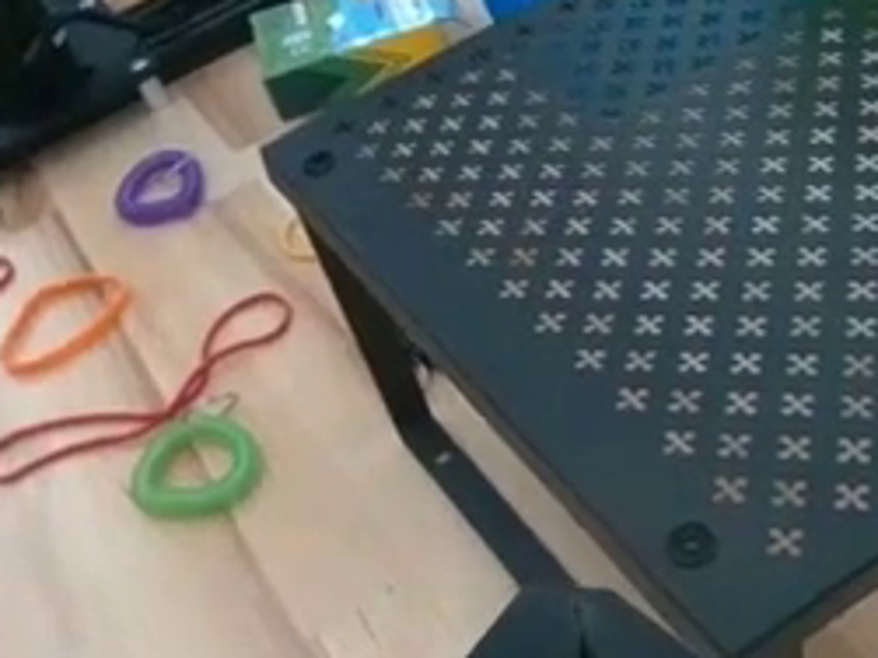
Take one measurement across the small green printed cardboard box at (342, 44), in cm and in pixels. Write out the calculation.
Actual span ≈ 10.4 cm
Opposite edges: (264, 70), (454, 9)
Span in pixels = √((454 − 264)² + (70 − 9)²) = 200 px
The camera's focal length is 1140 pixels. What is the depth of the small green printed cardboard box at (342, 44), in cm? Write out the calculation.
Depth = focal length × actual span ÷ span in pixels = 1140 × 10.4 ÷ 200 = 59.3 cm
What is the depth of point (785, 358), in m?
0.237
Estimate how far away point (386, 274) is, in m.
0.286
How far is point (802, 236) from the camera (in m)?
0.260
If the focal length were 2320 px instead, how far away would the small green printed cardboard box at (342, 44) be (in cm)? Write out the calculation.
Depth = focal length × actual span ÷ span in pixels = 2320 × 10.4 ÷ 200 = 120.6 cm
